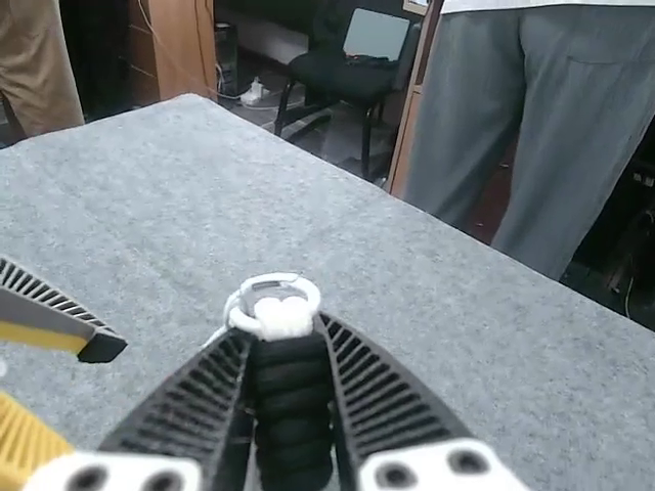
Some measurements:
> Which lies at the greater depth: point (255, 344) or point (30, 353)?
Point (30, 353).
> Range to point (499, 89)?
80 centimetres.
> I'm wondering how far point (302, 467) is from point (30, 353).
33 centimetres.
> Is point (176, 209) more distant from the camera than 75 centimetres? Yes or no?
No.
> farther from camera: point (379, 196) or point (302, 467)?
Point (379, 196).
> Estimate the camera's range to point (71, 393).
33 centimetres.
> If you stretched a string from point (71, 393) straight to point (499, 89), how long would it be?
77 centimetres.
